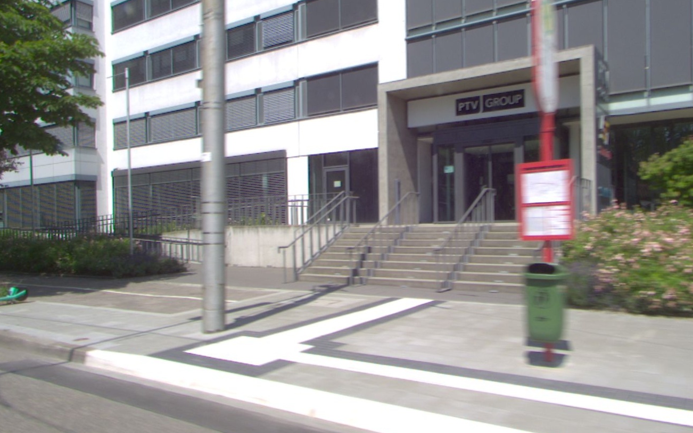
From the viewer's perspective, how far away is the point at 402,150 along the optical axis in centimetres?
1695

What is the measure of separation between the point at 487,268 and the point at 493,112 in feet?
20.7

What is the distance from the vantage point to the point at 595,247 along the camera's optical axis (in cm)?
930

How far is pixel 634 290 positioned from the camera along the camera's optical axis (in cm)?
735

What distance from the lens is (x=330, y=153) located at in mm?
20909

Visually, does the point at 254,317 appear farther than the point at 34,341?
Yes

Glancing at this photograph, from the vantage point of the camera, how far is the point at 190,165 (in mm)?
25938

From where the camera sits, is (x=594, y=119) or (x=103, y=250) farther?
(x=103, y=250)

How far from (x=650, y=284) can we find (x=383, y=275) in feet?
19.6

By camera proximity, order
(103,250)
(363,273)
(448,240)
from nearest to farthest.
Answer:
(448,240), (363,273), (103,250)

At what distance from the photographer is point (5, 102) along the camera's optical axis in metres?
12.2

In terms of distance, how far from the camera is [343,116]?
810 inches

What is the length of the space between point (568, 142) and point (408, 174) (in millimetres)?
5138

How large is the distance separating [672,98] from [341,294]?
10.3m

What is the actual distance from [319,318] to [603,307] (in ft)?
14.1

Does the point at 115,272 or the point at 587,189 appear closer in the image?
the point at 587,189

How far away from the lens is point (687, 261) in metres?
7.15

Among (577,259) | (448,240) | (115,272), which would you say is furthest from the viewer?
(115,272)

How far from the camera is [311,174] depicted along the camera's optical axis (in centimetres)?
2184

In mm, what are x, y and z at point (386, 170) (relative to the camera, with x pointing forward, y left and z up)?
(16258, -1257, 1376)

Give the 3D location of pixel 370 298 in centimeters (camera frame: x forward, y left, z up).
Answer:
(994, -48, -151)

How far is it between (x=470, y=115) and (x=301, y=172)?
8385mm

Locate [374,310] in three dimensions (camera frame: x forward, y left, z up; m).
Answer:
(8.64, -0.47, -1.50)
